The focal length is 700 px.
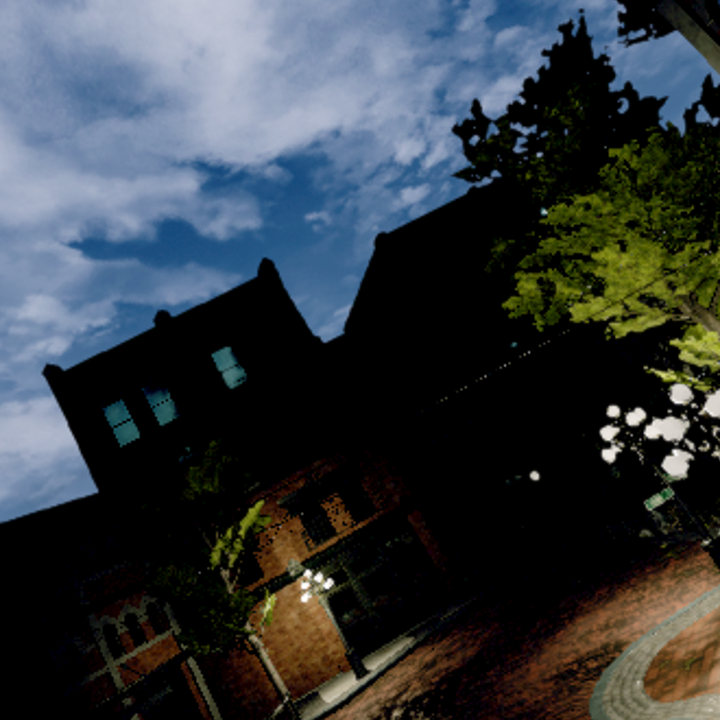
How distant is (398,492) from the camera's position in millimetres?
28211

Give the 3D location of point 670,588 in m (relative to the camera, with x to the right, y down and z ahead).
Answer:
(6.31, 4.77, 16.44)

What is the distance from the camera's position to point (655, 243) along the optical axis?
12781 mm

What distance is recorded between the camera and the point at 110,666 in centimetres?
2196

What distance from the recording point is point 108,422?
1074 inches

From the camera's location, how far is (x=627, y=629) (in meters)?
15.4

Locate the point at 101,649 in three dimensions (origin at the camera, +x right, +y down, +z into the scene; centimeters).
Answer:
(-858, 935, 2202)

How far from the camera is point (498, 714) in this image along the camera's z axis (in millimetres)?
14484

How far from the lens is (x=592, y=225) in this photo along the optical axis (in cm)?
1345

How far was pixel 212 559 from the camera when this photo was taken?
837 inches

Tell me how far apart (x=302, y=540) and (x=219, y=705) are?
21.1ft

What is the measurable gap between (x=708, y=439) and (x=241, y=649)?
19114 millimetres

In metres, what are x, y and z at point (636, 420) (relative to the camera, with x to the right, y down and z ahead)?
(4.89, 1.06, 14.11)

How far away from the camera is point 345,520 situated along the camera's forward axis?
27741 millimetres
